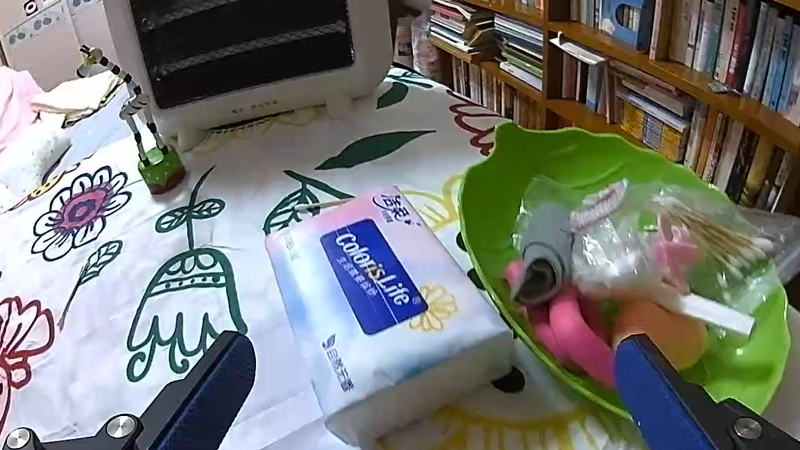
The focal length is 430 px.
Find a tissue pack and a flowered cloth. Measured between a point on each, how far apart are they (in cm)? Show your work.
Tissue pack: at (386, 305), depth ≈ 18.9 cm
Flowered cloth: at (106, 273), depth ≈ 27.5 cm
Offset across the image ≈ 24.9 cm
Depth offset = 27.5 - 18.9 = 8.6 cm
Total distance = √(offset across the image² + depth offset²) = √(24.9² + 8.6²) = 26.3 cm
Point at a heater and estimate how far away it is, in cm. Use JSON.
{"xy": [243, 16], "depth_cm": 37.5}
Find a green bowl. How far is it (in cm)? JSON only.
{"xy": [743, 364], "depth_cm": 17.5}
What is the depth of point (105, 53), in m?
2.60
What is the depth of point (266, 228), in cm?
31.0
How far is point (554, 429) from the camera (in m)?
0.18
